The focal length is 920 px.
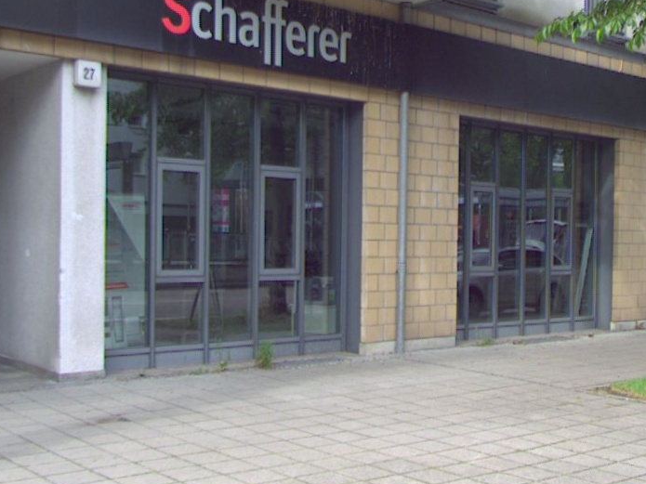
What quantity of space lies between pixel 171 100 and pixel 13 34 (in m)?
6.78

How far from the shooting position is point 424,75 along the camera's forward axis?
1133cm

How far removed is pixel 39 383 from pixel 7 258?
6.02 ft

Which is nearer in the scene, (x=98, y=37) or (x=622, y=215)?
(x=98, y=37)

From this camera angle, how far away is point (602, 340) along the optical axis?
13.0 meters

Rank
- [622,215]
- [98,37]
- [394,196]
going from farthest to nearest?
1. [622,215]
2. [394,196]
3. [98,37]

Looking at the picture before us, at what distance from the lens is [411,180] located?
37.9 feet

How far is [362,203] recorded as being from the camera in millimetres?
11158

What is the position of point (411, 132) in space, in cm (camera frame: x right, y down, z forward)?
(112, -132, 1154)

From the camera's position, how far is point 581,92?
13482mm

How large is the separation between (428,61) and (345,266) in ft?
8.70

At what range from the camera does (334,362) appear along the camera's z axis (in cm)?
1029

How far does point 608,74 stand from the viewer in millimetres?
13970

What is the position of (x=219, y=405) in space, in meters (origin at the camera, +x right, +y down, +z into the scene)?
(-0.86, 1.32, 7.75)

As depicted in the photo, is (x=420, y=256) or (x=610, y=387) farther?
(x=420, y=256)

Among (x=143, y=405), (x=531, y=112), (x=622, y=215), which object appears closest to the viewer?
(x=143, y=405)

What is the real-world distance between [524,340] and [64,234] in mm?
6618

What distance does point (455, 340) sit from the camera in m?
12.1

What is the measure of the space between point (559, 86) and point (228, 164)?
28.4ft

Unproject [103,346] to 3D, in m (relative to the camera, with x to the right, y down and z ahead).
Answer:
(-2.50, 1.16, 10.61)

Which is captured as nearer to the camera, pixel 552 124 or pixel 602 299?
pixel 552 124

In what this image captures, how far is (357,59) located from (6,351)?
195 inches

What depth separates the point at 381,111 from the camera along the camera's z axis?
11194 mm
